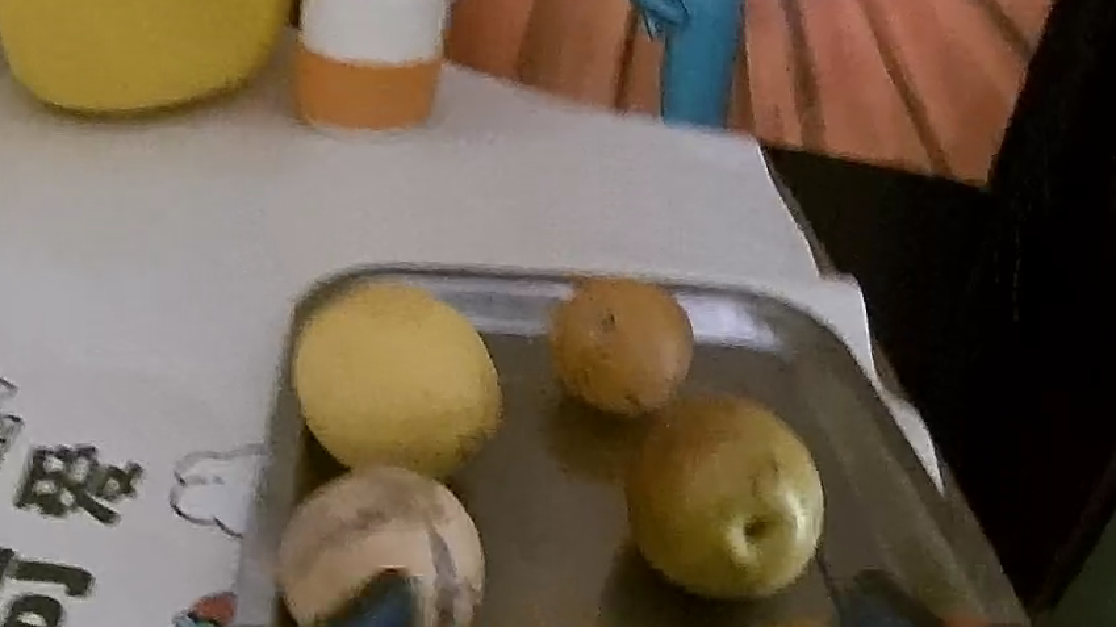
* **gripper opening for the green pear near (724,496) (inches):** 2.0
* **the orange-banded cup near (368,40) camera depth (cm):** 46.4
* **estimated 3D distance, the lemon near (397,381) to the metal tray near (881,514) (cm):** 15.7
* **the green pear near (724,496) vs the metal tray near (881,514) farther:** metal tray
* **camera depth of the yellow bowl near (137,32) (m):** 0.412
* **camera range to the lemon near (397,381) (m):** 0.258
